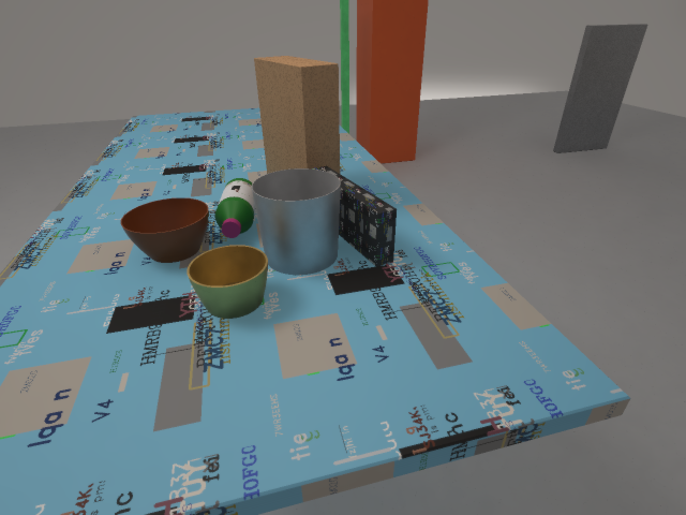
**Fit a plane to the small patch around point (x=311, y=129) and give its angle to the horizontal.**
90 deg

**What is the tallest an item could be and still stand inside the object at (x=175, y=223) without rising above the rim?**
6.3 cm

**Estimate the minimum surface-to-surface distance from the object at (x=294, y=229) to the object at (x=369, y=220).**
2.1 cm

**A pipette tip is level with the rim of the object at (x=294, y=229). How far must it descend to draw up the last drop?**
11.8 cm

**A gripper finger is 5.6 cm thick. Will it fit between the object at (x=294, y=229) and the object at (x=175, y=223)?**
yes

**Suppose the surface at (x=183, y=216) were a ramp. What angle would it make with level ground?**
69 deg

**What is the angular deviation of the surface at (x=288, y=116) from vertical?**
0 deg

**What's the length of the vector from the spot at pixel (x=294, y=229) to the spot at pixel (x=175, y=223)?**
26.2 cm

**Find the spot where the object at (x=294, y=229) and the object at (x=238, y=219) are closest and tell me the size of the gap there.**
4.5 cm

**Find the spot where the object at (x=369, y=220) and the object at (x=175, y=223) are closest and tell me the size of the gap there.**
19.3 cm

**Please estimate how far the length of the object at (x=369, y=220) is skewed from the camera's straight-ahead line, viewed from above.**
29 deg

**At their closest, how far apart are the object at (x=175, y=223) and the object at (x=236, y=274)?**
7.3 cm

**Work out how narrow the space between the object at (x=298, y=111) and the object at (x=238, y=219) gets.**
7.1 cm

